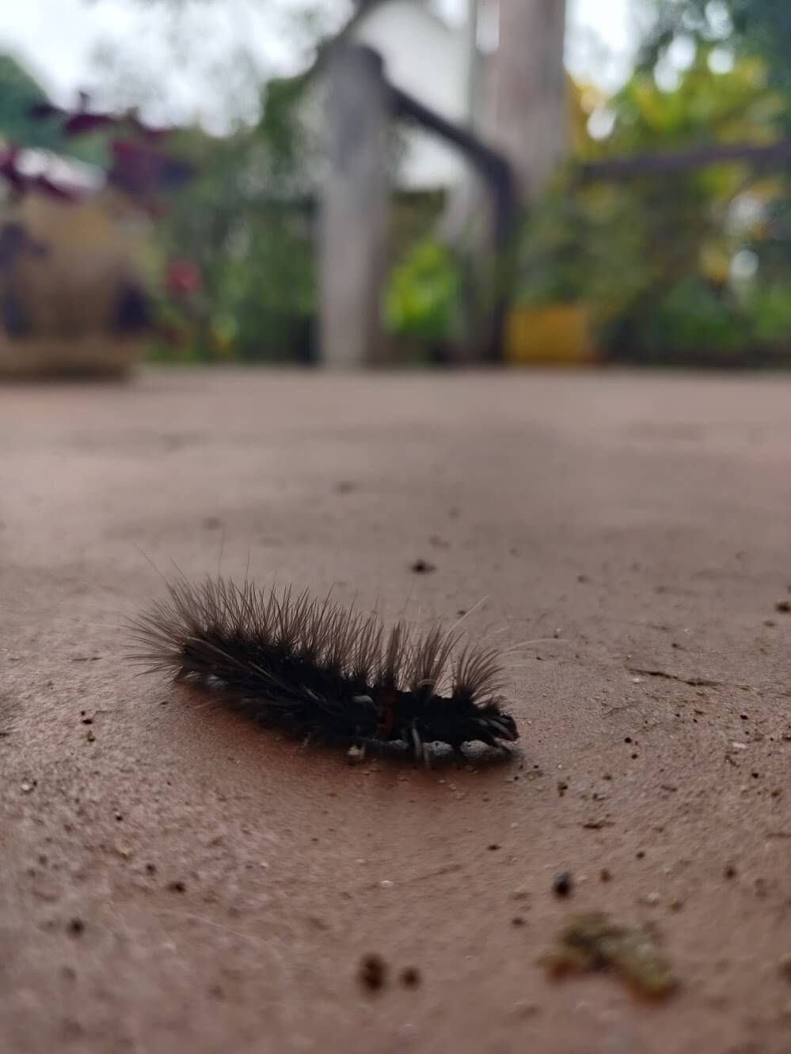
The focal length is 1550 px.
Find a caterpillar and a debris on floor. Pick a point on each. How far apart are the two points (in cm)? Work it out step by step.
Caterpillar: pixel (325, 667), depth ≈ 15.5 cm
Debris on floor: pixel (613, 953), depth ≈ 11.9 cm
Offset in the image plane ≈ 3.0 cm
Depth offset = 15.5 - 11.9 = 3.6 cm
Total distance = sqrt(offset in the image plane^2 + depth offset^2) = sqrt(3.0^2 + 3.6^2) = 4.7 cm
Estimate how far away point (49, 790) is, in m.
0.14
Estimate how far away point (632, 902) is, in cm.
12.6
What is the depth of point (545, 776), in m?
0.15
